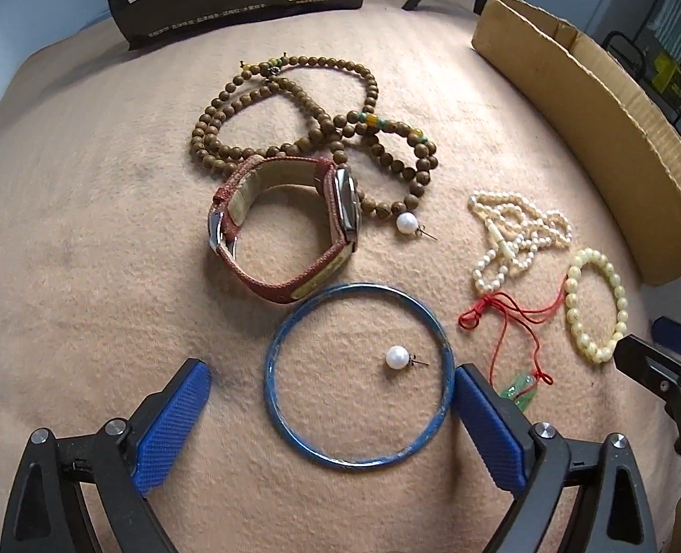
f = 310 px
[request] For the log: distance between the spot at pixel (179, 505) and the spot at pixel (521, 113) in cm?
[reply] 29.9
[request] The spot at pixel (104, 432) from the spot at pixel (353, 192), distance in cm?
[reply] 11.4
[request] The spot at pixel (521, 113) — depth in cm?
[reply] 17.1
